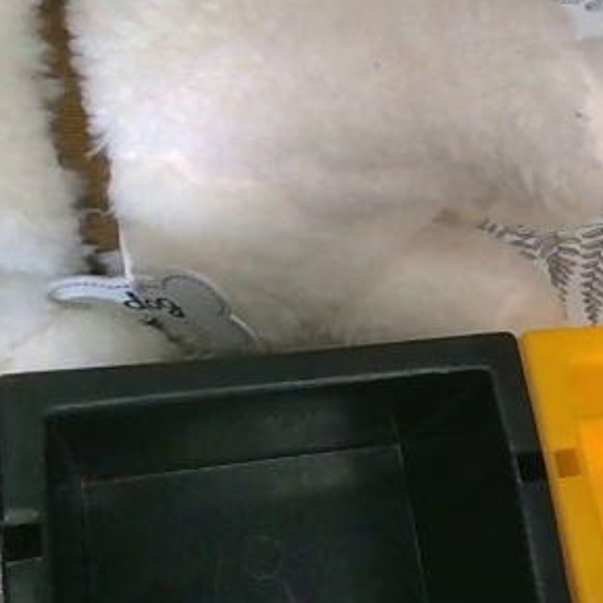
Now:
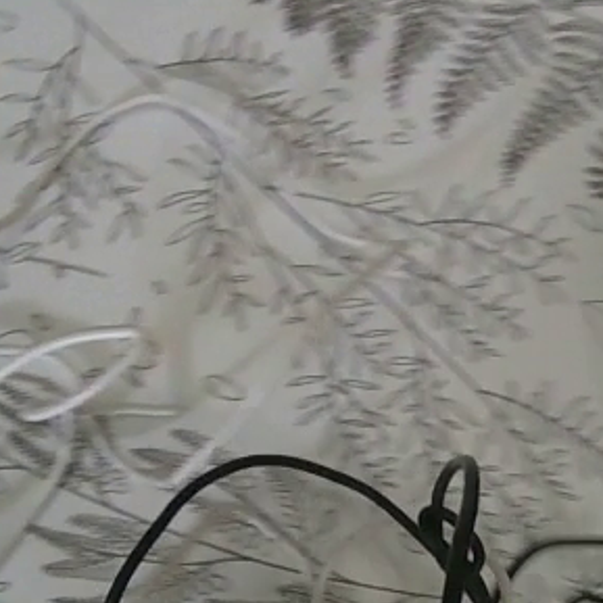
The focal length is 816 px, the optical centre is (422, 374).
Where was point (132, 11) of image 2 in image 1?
out of view
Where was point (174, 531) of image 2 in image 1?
out of view
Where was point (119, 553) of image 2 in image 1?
out of view
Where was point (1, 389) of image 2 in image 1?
out of view
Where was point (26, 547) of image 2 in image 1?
out of view
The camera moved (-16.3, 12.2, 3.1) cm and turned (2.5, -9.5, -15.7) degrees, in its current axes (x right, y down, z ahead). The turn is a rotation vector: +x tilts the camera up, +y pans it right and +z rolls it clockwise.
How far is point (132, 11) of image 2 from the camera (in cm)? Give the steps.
In image 1: out of view, so can't triangulate
Estimated depth: about 17.5 cm
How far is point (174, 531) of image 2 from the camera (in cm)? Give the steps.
In image 1: out of view, so can't triangulate
Estimated depth: about 14.9 cm
